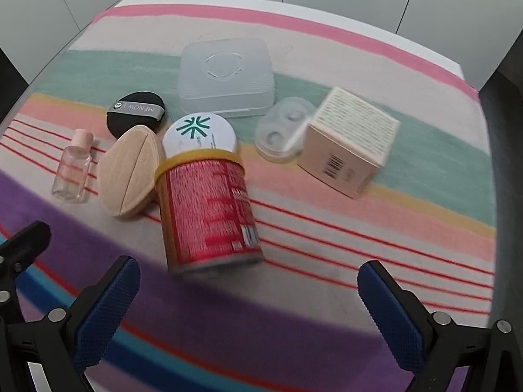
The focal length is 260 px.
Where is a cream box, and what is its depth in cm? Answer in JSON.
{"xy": [350, 142], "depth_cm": 14.4}
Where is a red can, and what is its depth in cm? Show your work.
Position in the image: (209, 206)
Edges: (161, 216), (249, 202)
Size in the image = √((249 - 161)² + (216 - 202)²) = 89 px
Real size ≈ 4.9 cm
Distance from the camera = focal length · real size / size in the image = 260 · 4.9 / 89 = 14.3 cm
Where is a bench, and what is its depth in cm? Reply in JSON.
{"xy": [440, 128], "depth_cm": 20.7}
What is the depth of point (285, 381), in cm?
13.5
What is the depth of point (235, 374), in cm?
13.8
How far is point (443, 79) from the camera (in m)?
0.236
